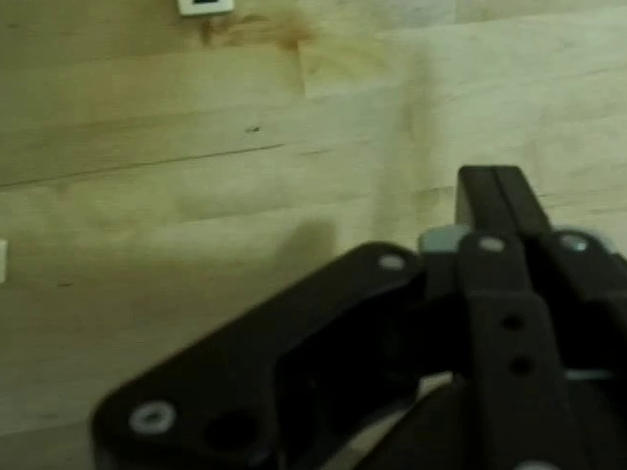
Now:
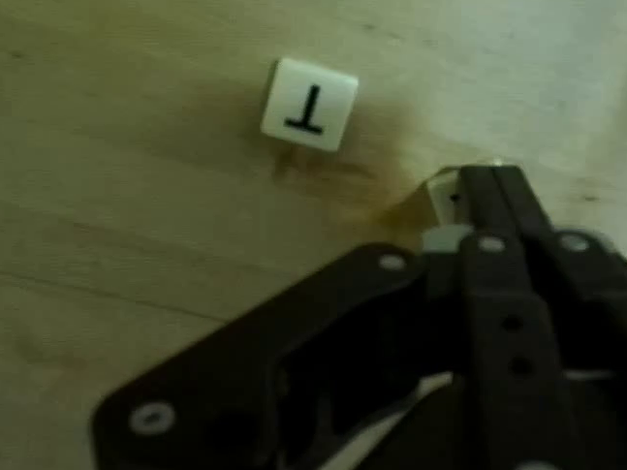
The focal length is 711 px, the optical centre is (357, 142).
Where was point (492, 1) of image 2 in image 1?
out of view
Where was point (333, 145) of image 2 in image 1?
[230, 5]
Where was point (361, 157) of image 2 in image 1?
[252, 8]
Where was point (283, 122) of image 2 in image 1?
[192, 2]
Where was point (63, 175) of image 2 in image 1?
[72, 95]
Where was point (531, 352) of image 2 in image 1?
on the gripper
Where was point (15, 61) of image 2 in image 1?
[12, 30]
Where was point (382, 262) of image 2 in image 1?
on the gripper
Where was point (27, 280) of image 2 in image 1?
[79, 175]
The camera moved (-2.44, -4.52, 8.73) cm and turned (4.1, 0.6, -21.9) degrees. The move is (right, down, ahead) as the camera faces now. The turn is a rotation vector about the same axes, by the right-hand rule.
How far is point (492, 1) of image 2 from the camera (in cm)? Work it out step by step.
Match in image 1: out of view, so can't triangulate
Depth ~ 15.8 cm
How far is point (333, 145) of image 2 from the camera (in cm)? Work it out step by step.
Match in image 1: (230, 5)
Lens distortion: small
Without the rotation = (230, 5) rotated by (-4.1, -0.6, 21.9) degrees = (274, 18)
Parallax in y = 18 - 145 = -127 px
Pixels from centre = 18 - 142 = -124 px
Depth = (focal length * move down - pixels from centre * move ahead) / parallax = (711 * (-4.52) - (-124) * 8.73) / (-127) = (-3213.72 - (-1082.52)) / (-127) = -2131.2 / (-127) = 16.8 cm
